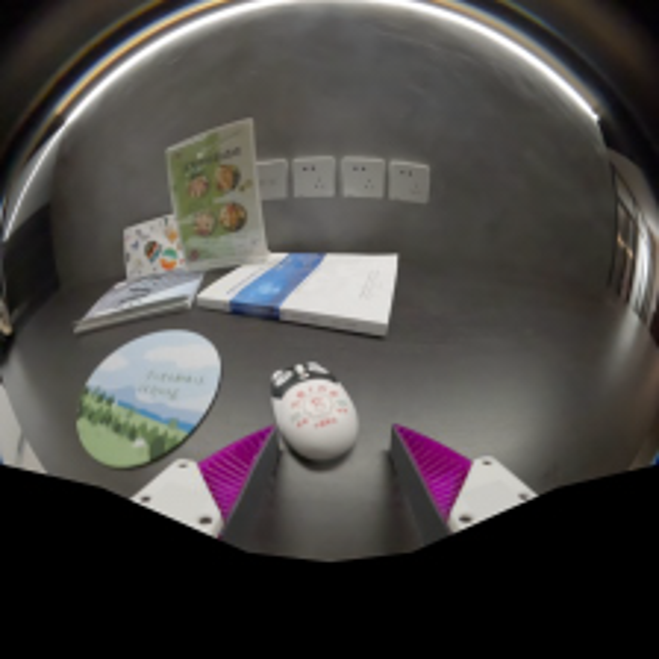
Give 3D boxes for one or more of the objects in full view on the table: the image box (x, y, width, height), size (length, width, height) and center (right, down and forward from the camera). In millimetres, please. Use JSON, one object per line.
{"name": "white computer mouse", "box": [271, 362, 88, 100], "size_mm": [90, 57, 37], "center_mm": [-16, 66, 201]}

